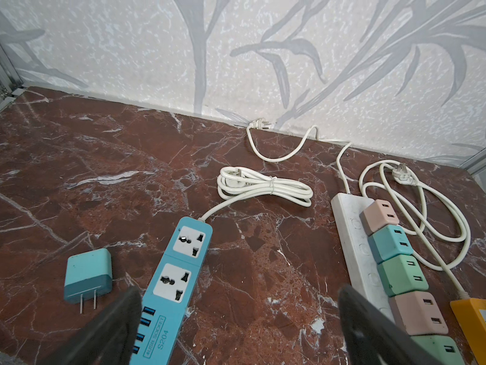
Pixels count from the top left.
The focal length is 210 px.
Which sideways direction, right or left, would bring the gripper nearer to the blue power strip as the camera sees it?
left
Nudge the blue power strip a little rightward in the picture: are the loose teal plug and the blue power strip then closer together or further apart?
further apart
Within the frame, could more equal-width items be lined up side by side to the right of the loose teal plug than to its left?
yes
